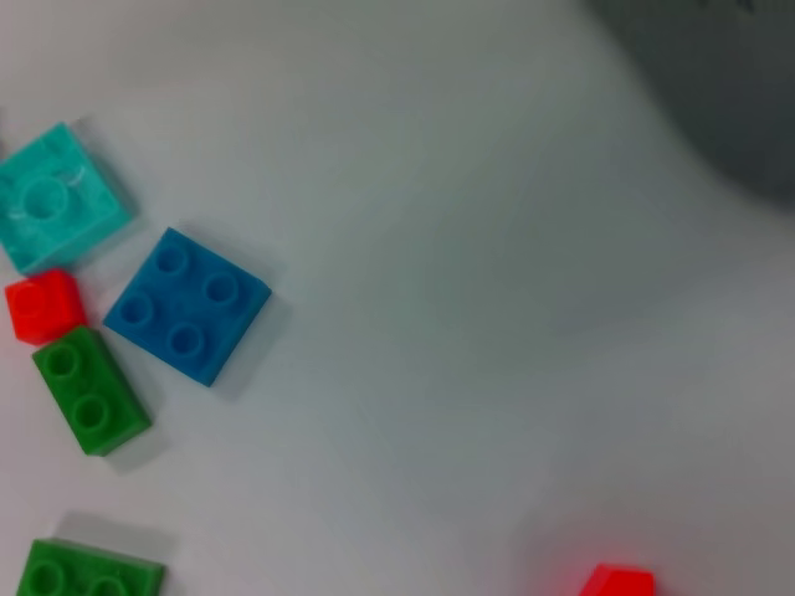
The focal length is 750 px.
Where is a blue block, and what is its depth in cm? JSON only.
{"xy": [189, 304], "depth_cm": 19.8}
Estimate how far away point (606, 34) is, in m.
0.217
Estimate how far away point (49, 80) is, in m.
0.226
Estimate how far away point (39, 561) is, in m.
0.187
